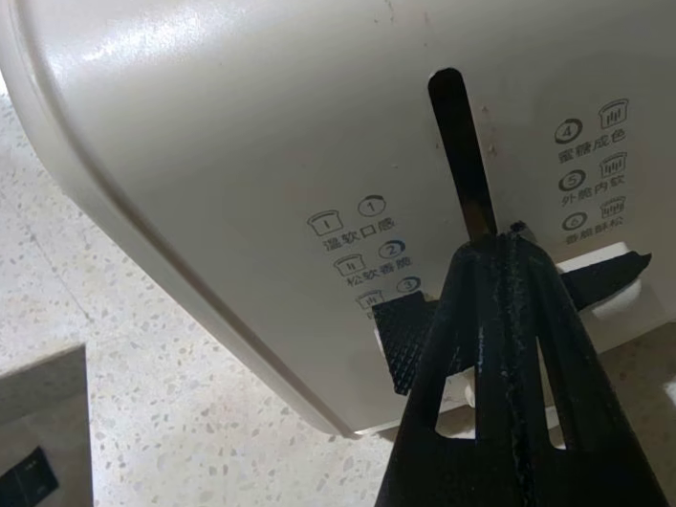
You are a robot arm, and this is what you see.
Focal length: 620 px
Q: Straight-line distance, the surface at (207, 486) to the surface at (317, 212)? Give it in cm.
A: 15.8 centimeters
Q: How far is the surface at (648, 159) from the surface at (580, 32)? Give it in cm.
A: 3.7 centimeters
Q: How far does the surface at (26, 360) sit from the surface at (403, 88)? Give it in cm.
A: 25.2 centimeters
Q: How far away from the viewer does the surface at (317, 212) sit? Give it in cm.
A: 11.3 centimeters
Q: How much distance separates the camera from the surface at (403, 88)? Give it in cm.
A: 9.7 centimeters
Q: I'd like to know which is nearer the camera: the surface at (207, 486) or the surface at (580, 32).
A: the surface at (580, 32)
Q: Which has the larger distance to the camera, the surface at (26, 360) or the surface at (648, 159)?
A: the surface at (26, 360)
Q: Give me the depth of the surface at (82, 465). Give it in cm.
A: 27.3 centimeters
